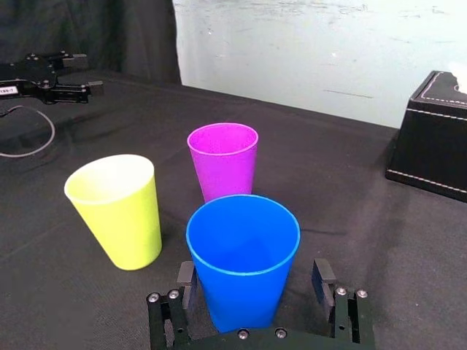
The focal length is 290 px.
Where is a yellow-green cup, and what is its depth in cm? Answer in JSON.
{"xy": [111, 191], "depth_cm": 24.0}
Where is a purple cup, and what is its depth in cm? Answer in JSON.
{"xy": [222, 147], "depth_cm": 29.7}
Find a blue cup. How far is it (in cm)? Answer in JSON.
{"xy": [244, 236], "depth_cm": 20.1}
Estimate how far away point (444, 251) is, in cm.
24.4
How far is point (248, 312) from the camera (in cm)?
16.0
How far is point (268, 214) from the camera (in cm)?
18.4
